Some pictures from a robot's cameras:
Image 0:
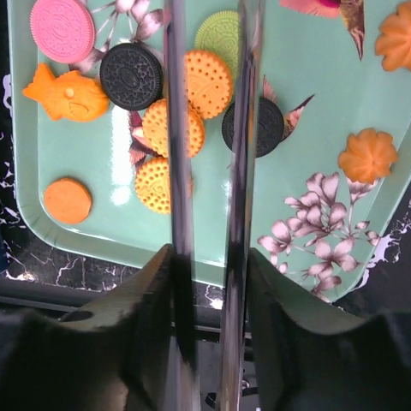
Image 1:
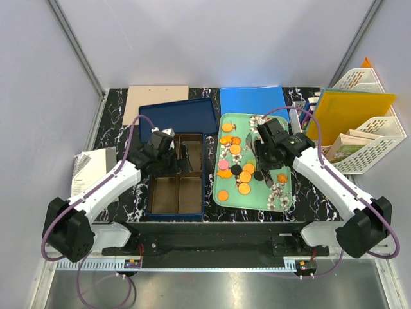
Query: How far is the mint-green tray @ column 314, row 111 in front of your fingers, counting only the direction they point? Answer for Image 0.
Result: 5.3 inches
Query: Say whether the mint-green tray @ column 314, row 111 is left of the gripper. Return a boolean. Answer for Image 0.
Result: false
